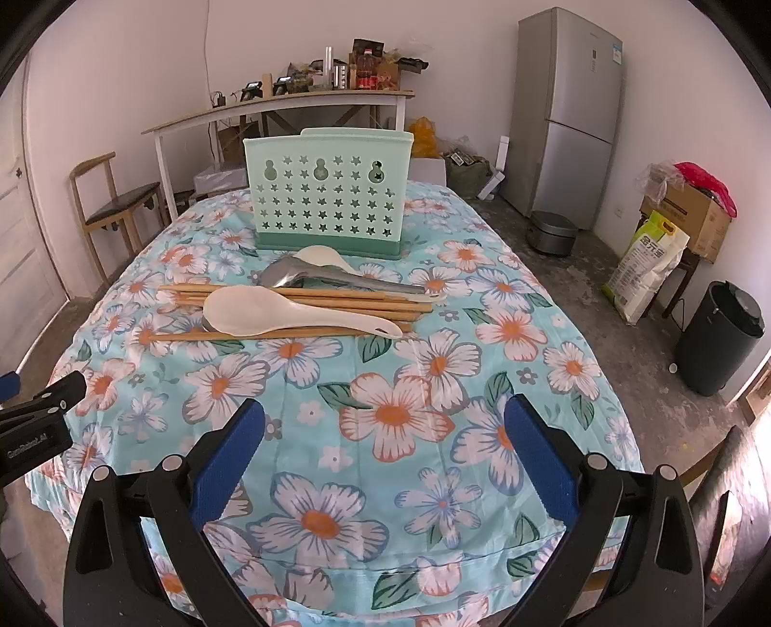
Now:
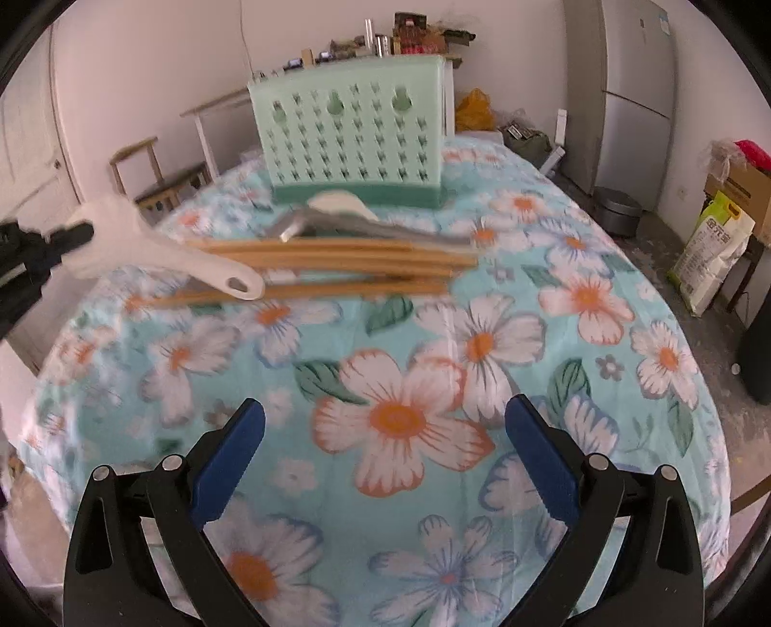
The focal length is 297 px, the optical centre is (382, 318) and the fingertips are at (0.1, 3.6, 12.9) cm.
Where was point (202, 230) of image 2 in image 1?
[198, 271]
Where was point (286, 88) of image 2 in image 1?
[279, 150]
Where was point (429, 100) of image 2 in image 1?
[398, 175]
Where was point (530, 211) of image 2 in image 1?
[470, 261]
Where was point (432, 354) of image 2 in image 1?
[409, 374]
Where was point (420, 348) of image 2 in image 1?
[401, 370]
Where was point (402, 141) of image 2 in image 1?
[373, 206]
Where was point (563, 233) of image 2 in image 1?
[495, 279]
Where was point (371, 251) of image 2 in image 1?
[353, 300]
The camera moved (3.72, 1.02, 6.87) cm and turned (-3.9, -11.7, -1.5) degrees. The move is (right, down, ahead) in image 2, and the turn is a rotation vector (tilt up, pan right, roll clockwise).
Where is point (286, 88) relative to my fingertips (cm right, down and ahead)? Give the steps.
In image 1: (279, 150)
Lens distortion: too large to triangulate
Depth by eye ~ 19.5 cm
Right of the camera ~ -8.4 cm
Down from the camera ~ -20.4 cm
From the fingertips = (right, down, depth) - fingertips = (-8.4, -20.4, 19.5) - (0.1, 3.6, 12.9) = (-8.5, -24.0, 6.6) cm
Would closing now pinch that exact spot? no
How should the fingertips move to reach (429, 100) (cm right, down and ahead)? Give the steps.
In image 1: (398, 175)
Lens distortion: too large to triangulate
Depth by eye ~ 18.5 cm
Right of the camera ~ 3.7 cm
Down from the camera ~ -17.1 cm
From the fingertips = (right, down, depth) - fingertips = (3.7, -17.1, 18.5) - (0.1, 3.6, 12.9) = (3.6, -20.7, 5.6) cm
Would closing now pinch that exact spot? no
